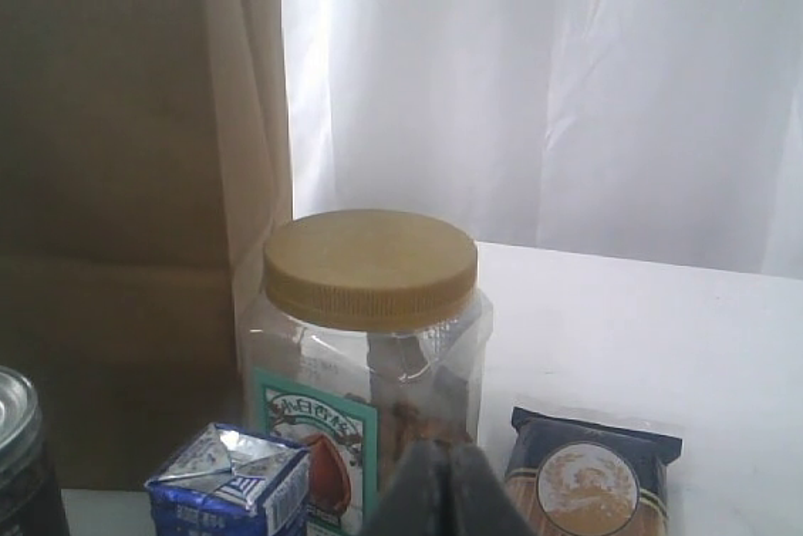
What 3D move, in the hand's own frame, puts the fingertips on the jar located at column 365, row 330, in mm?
In the tool frame, the offset from the fingertips to the jar located at column 365, row 330 is 27 millimeters left, 31 millimeters down and 154 millimeters forward.
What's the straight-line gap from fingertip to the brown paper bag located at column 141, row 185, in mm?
About 236 millimeters straight-line.
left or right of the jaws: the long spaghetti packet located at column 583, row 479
right
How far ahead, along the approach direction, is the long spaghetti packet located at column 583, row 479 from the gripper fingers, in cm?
Still 21.8 centimeters.
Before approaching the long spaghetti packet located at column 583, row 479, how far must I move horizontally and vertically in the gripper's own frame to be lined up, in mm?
It's 79 millimeters right and 143 millimeters down in the gripper's frame.
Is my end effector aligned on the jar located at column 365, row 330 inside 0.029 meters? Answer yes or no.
No.
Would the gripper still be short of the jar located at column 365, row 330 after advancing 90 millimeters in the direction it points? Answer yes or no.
Yes.
